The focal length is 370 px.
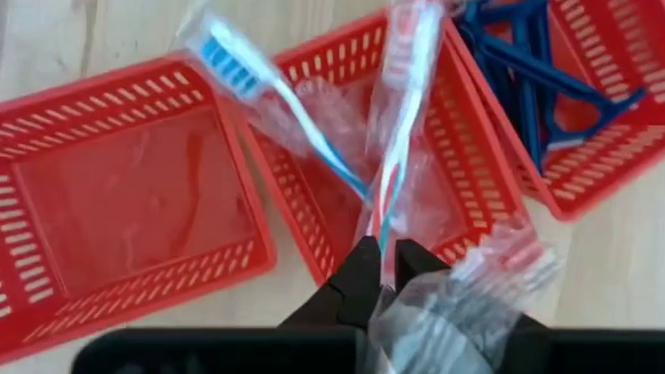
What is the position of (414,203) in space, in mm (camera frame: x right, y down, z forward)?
(52, 10, 231)

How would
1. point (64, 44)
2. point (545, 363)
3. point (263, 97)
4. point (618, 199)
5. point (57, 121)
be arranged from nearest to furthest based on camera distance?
point (545, 363) → point (263, 97) → point (57, 121) → point (64, 44) → point (618, 199)

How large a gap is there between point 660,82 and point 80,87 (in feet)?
1.028

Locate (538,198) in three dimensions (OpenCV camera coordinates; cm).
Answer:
(10.9, 0.6, 19.1)

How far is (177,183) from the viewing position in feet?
0.756

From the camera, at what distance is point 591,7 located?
0.718ft

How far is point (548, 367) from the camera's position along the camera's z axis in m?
0.035

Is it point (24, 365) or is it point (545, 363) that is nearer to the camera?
point (545, 363)

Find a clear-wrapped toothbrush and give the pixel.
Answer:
(397, 117)

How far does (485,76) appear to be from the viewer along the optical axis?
0.714 feet

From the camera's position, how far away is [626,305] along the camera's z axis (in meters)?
0.253

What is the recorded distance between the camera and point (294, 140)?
7.30 inches

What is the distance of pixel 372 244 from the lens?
99mm

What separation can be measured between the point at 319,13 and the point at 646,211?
26.0cm

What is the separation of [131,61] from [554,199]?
0.260m

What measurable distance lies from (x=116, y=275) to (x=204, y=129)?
0.338ft

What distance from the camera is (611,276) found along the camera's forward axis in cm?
25.1

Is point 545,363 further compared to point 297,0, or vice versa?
point 297,0
